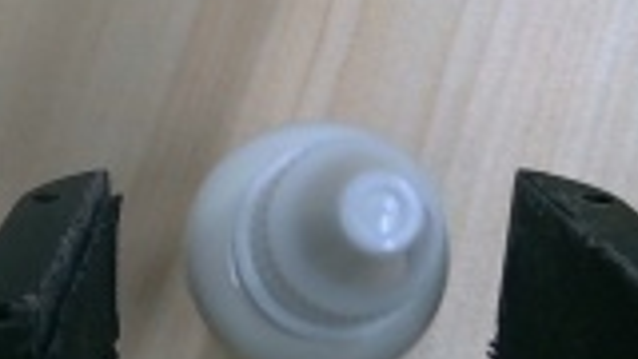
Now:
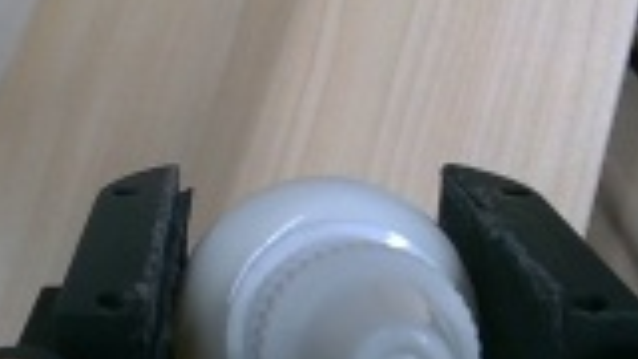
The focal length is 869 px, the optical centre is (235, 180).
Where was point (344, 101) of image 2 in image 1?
[371, 90]
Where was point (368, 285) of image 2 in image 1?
moved
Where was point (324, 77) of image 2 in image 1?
[341, 51]
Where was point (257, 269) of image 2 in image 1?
moved
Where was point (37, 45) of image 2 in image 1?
out of view
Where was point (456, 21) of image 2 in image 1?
out of view
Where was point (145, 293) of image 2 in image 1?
on the gripper
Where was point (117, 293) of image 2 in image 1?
on the gripper
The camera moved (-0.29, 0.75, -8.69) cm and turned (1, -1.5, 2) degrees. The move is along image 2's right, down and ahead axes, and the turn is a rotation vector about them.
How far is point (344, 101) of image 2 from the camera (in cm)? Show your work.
In image 1: (371, 90)
Lens distortion: small
Corrected for the turn = (371, 90) rotated by (-1, 1.5, -2) degrees = (391, 100)
Parallax in x = 391 − 344 = 47 px
Pixels from centre = 391 − 235 = 156 px
Depth = (focal length × move right − pixels from centre × move ahead) ÷ parallax = (869 × (-0.29) − 156 × (-8.69)) ÷ 47 = (-252.01 − (-1355.64)) ÷ 47 = 1103.63 ÷ 47 = 23.5 cm
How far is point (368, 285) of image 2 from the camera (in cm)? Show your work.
In image 1: it moved, so can't triangulate
Depth by eye ≈ 7.8 cm
